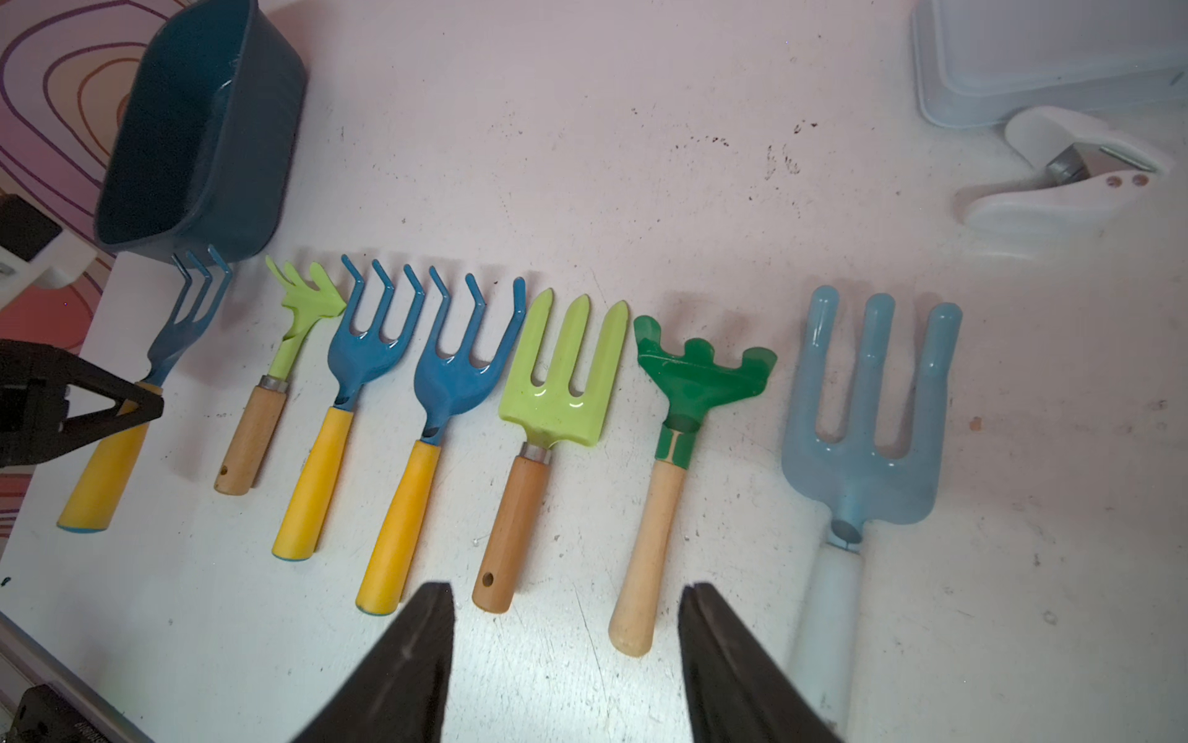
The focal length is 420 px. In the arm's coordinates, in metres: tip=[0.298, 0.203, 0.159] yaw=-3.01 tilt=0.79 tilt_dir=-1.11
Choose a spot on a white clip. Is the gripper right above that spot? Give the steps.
White clip: pixel (1045, 135)
Going straight down, the gripper lands at: (655, 548)
Error right in the image ≈ 0.198 m
Error up in the image ≈ 0.185 m
Image right, in the arm's axes = (cos(yaw), sin(yaw)) = (cos(-3.01), sin(-3.01)) = (-0.991, -0.131)
Image up, in the arm's axes = (-sin(yaw), cos(yaw)) = (0.131, -0.991)
Move = error right × image right + error up × image up = 0.198 × (-0.991, -0.131) + 0.185 × (0.131, -0.991) = (-0.172, -0.209) m
Goal = tip + move = (0.298, 0.203) + (-0.172, -0.209) = (0.126, -0.006) m
Length of the move = √((-0.172)² + (-0.209)²) = 0.271 m
Lined up (within 0.02 m)? 0.271 ≥ 0.02, so no
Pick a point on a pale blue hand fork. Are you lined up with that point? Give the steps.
Pale blue hand fork: pixel (868, 486)
Going straight down, the gripper lands at: (655, 548)
Error right in the image ≈ 0.101 m
Error up in the image ≈ 0.029 m
Image right, in the arm's axes = (cos(yaw), sin(yaw)) = (cos(-3.01), sin(-3.01)) = (-0.991, -0.131)
Image up, in the arm's axes = (-sin(yaw), cos(yaw)) = (0.131, -0.991)
Move = error right × image right + error up × image up = 0.101 × (-0.991, -0.131) + 0.029 × (0.131, -0.991) = (-0.096, -0.042) m
Goal = tip + move = (0.298, 0.203) + (-0.096, -0.042) = (0.202, 0.161) m
Length of the move = √((-0.096)² + (-0.042)²) = 0.105 m
Lined up (within 0.02 m)? 0.105 ≥ 0.02, so no
